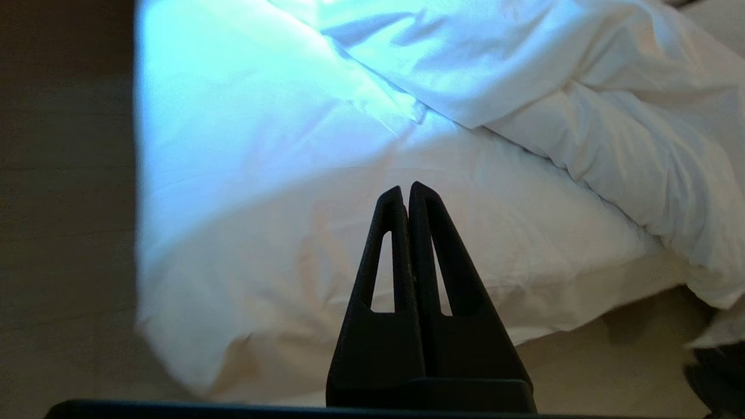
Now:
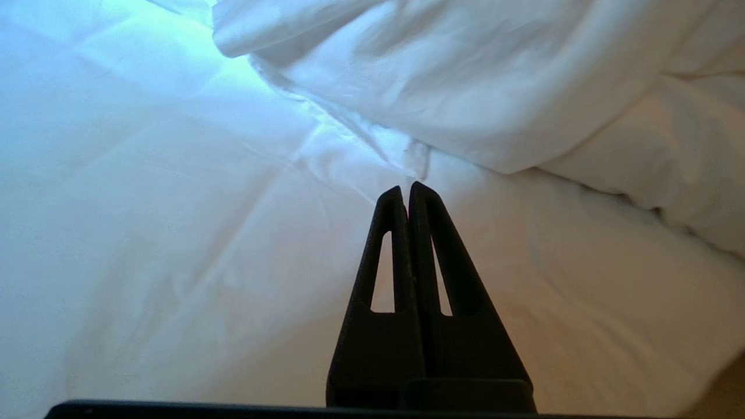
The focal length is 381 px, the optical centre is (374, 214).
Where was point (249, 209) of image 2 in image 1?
[323, 115]
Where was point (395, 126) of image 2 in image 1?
[407, 87]
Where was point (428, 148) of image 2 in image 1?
[425, 107]
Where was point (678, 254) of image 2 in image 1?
[575, 196]
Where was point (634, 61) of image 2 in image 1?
[553, 69]
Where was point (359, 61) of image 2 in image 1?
[391, 47]
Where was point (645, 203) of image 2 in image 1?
[558, 162]
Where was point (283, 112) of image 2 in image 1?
[343, 72]
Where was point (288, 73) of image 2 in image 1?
[349, 50]
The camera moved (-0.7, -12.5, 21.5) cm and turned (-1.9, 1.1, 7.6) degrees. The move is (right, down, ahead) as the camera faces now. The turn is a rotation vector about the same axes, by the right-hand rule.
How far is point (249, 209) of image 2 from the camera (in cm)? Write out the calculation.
In image 1: (323, 115)
Lens distortion: small
Without the rotation = (323, 115) rotated by (1.9, -1.1, -7.6) degrees = (301, 109)
Parallax in y = 109 - 209 = -100 px
Pixels from centre = 109 - 214 = -105 px
Depth = (focal length × move down - pixels from centre × move ahead) / parallax = (381 × (-12.5) - (-105) × 21.5) / (-100) = (-4762.5 - (-2257.5)) / (-100) = -2505 / (-100) = 25.1 cm
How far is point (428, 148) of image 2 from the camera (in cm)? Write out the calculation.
In image 1: (425, 107)
Lens distortion: small
Without the rotation = (425, 107) rotated by (1.9, -1.1, -7.6) degrees = (403, 88)
Parallax in y = 88 - 148 = -60 px
Pixels from centre = 88 - 214 = -126 px
Depth = (focal length × move down - pixels from centre × move ahead) / parallax = (381 × (-12.5) - (-126) × 21.5) / (-60) = (-4762.5 - (-2709)) / (-60) = -2053.5 / (-60) = 34.2 cm
